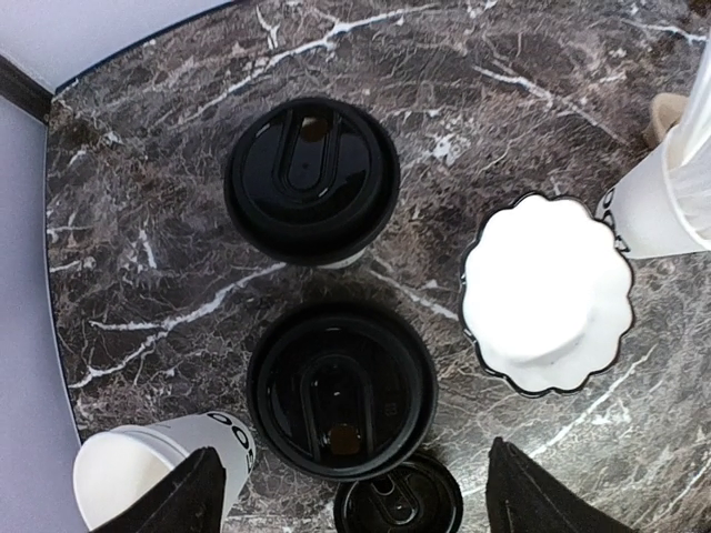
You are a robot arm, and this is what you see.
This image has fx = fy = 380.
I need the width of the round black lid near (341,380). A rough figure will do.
Best guess: 3 inches.
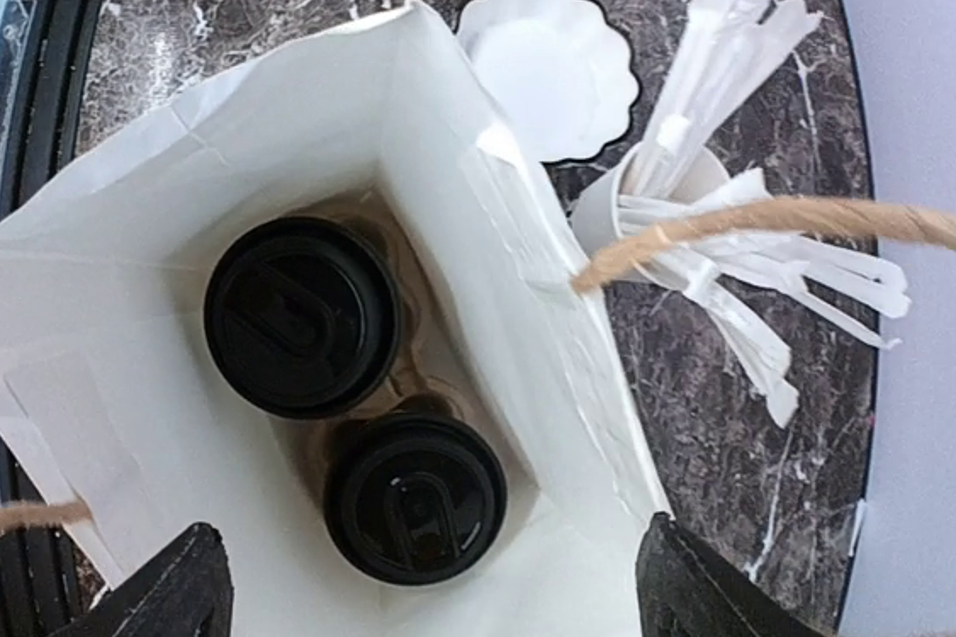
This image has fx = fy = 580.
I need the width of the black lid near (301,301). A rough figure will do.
Best guess: 3 inches.
